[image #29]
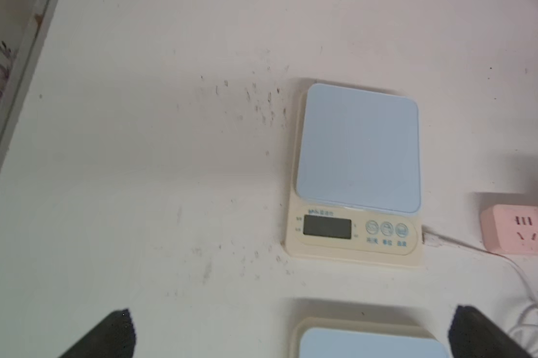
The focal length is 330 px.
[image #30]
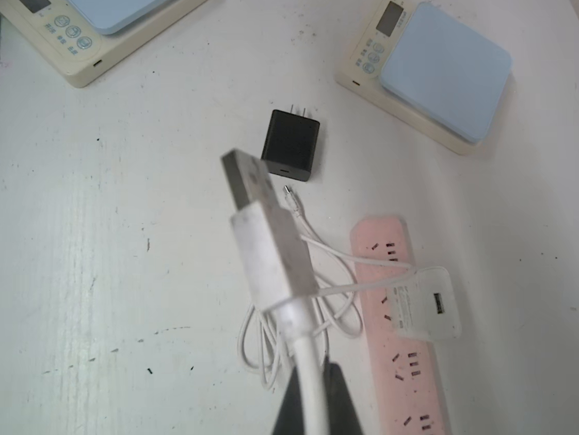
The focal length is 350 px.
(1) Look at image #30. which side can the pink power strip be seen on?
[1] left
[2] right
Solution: [2]
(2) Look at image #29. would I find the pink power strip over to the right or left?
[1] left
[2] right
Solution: [2]
